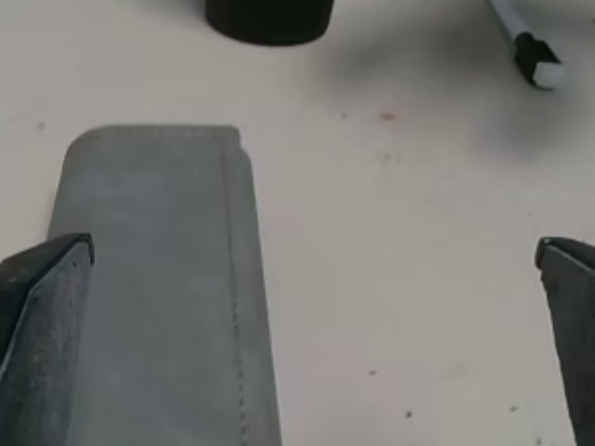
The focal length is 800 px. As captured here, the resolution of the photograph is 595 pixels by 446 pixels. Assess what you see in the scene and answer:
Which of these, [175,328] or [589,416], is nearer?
[589,416]

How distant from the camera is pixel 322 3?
0.35 metres

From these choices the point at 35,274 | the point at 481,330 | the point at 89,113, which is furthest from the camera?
the point at 89,113

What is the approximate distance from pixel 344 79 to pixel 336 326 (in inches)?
5.67

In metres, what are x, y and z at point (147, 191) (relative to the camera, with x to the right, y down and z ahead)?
(-0.042, -0.009, 0.217)

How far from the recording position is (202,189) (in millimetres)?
221

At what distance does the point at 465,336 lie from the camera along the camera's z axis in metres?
0.23

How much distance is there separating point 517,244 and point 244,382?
4.91 inches

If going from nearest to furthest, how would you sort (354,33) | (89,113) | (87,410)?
1. (87,410)
2. (89,113)
3. (354,33)

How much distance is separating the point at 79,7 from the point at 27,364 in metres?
0.31

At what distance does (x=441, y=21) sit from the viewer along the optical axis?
1.302 feet

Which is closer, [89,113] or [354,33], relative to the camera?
[89,113]

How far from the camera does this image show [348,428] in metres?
0.20

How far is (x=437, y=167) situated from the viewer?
0.29 metres

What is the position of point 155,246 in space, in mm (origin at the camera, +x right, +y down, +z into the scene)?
(-37, 6, 202)

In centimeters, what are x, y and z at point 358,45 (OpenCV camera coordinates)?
(2.8, -8.3, 36.4)

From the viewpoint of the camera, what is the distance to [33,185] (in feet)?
0.84

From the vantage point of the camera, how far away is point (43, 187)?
257mm

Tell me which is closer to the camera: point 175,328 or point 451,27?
point 175,328

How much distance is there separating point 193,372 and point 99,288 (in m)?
0.03

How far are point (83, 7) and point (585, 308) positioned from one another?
0.31m

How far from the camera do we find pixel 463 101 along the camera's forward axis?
0.34 m

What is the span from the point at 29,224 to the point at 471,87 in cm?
19.9
